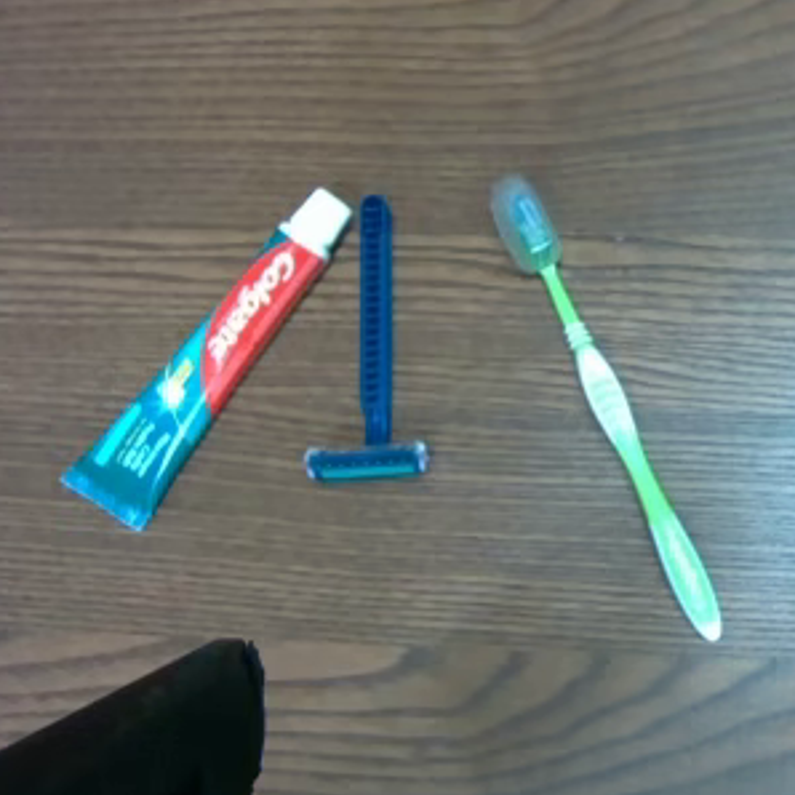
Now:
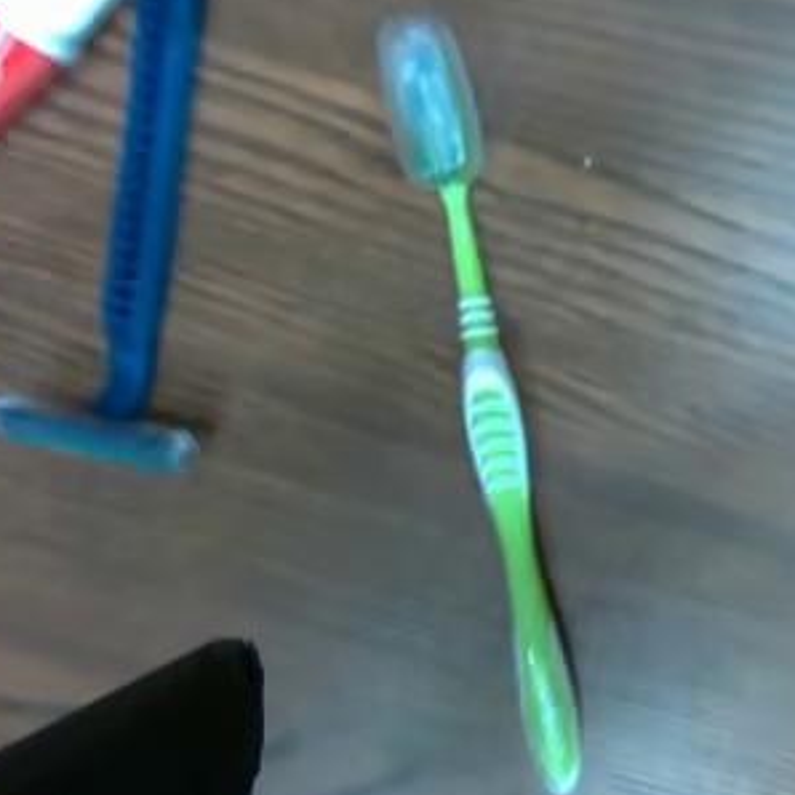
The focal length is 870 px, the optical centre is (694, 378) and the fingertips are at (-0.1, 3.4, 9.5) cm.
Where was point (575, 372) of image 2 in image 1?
[645, 356]
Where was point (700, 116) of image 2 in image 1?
[677, 196]
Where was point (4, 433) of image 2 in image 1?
[312, 478]
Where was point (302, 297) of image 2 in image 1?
[472, 359]
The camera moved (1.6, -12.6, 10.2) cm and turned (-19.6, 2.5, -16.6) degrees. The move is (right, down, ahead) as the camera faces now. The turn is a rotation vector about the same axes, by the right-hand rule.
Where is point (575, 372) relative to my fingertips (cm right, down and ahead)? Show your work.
Same point in image 1: (645, 356)
Lens distortion: small
With the camera's turn undone = (645, 356) rotated by (19.6, -2.5, 16.6) degrees = (656, 27)
Shift in y = 27 - 372 = -345 px
Pixels from centre = 27 - 378 = -351 px
Depth = (focal length * move down - pixels from centre * move ahead) / shift = (870 * (-12.6) - (-351) * 10.2) / (-345) = (-10962 - (-3580.2)) / (-345) = -7381.8 / (-345) = 21.4 cm
Right of the camera = (x - centre x) * depth / focal length = (575 - 694) * 21.4 / 870 = -2.9 cm
Down from the camera = (y - centre y) * depth / focal length = (372 - 378) * 21.4 / 870 = -0.1 cm
Offset = (right, down, depth) - fingertips = (-2.9, -0.1, 21.4) - (-0.1, 3.4, 9.5) = (-2.8, -3.5, 11.9) cm
Would the fingertips close on that exact spot? no
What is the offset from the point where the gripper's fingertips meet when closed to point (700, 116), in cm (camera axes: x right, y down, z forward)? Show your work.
Same point in image 1: (677, 196)
Lens distortion: small
With the camera's turn undone = (677, 196) rotated by (19.6, -2.5, 16.6) degrees = (742, -152)
Shift in y = -152 - 116 = -268 px
Pixels from centre = -152 - 378 = -530 px
Depth = (focal length * move down - pixels from centre * move ahead) / shift = (870 * (-12.6) - (-530) * 10.2) / (-268) = (-10962 - (-5406)) / (-268) = -5556 / (-268) = 20.7 cm
Right of the camera = (x - centre x) * depth / focal length = (700 - 694) * 20.7 / 870 = 0.1 cm
Down from the camera = (y - centre y) * depth / focal length = (116 - 378) * 20.7 / 870 = -6.2 cm
Offset = (right, down, depth) - fingertips = (0.1, -6.2, 20.7) - (-0.1, 3.4, 9.5) = (0.2, -9.6, 11.2) cm
Would the fingertips close on that exact spot? no
